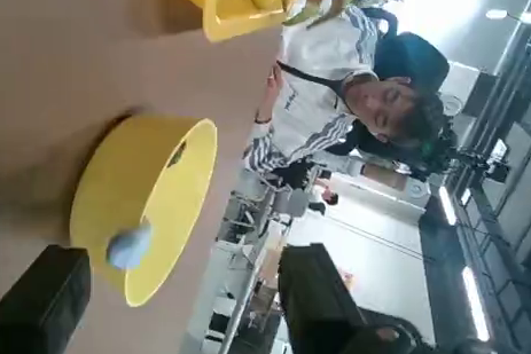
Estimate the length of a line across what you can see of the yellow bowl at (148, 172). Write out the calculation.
Real size ~ 9.5 cm
Opposite edges: (104, 277), (174, 117)
Apparent size = sqrt((174 - 104)**2 + (277 - 117)**2) = 175 px
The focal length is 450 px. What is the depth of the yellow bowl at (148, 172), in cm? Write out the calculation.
Distance from the camera = focal length * real size / apparent size = 450 * 9.5 / 175 = 24.4 cm
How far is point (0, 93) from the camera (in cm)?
16.7
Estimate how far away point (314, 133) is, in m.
1.364
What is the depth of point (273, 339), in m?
2.568
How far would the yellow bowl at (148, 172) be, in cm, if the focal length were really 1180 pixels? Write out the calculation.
Distance from the camera = focal length * real size / apparent size = 1180 * 9.5 / 175 = 64.1 cm
